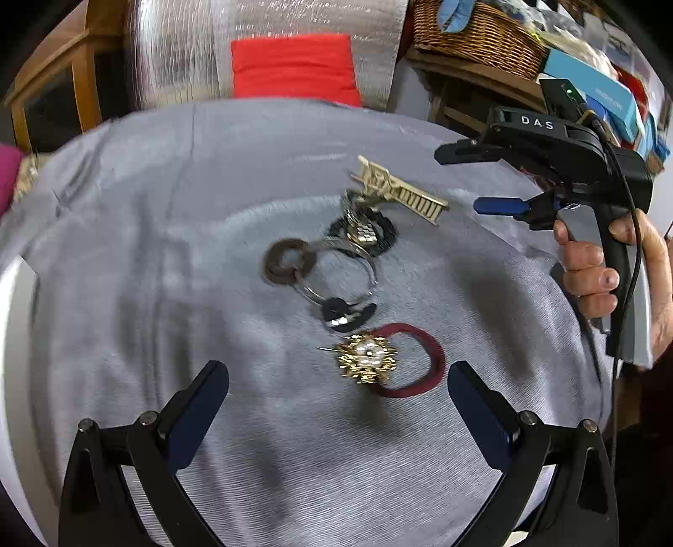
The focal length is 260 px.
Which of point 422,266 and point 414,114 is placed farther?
point 414,114

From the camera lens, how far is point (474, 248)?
0.24 m

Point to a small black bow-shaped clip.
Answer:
(347,314)

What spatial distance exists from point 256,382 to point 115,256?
0.666 feet

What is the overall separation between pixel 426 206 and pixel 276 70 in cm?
71.0

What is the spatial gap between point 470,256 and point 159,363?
27.9cm

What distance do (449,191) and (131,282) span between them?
371 mm

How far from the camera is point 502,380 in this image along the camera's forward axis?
155 millimetres

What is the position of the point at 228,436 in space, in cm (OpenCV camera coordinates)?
(-6.2, 8.5, 12.2)

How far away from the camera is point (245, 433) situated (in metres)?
0.12

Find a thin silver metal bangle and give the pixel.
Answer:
[349, 274]

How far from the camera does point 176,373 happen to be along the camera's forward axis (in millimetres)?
138

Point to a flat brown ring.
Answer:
(289, 262)

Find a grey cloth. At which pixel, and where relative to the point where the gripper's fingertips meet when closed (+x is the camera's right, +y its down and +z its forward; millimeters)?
(168, 211), offset (-196, -126, 118)

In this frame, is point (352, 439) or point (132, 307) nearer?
point (352, 439)

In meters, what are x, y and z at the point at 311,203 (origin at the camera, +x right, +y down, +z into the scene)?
(-0.025, -0.089, 0.259)

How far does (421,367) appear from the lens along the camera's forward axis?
158mm

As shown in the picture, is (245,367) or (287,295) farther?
(287,295)

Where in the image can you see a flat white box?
[15,379]

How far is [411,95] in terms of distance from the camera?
865mm

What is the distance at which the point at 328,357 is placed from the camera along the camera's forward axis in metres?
0.16

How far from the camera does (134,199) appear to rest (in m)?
0.26
